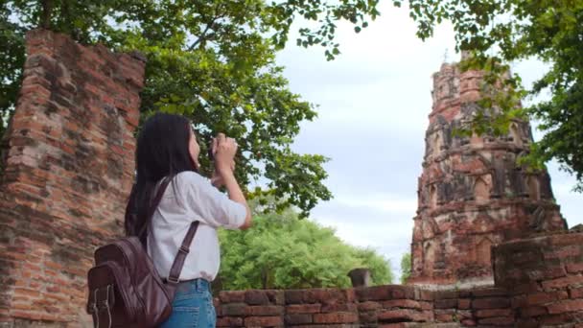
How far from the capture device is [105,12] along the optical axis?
466 inches

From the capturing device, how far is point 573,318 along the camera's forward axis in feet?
16.7

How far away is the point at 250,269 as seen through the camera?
955 inches

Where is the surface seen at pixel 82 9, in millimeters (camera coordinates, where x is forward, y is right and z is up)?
(11523, -3959, 2939)

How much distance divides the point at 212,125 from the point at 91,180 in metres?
6.94

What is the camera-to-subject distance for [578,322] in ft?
16.7

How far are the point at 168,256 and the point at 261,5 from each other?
35.8 ft

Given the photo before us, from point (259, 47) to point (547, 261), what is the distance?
925cm

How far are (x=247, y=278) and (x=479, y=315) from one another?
63.1ft

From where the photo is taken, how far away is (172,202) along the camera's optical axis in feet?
7.22

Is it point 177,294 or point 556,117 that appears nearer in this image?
point 177,294

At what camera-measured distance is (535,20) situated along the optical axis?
7.90m

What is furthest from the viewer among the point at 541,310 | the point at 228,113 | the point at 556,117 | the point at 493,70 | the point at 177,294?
the point at 556,117

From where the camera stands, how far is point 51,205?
18.8 feet

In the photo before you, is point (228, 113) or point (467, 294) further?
point (228, 113)

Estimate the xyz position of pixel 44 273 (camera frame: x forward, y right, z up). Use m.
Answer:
(5.55, -2.26, -1.00)

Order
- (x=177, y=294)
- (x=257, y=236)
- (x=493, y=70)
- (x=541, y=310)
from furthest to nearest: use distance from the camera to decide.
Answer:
(x=257, y=236), (x=493, y=70), (x=541, y=310), (x=177, y=294)

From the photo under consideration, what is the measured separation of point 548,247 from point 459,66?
3.53m

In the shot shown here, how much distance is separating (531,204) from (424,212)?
4.99m

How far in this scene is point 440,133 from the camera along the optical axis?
101ft

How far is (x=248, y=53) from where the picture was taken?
22.8 feet

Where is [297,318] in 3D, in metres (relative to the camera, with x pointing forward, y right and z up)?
(5.68, 0.06, -1.45)
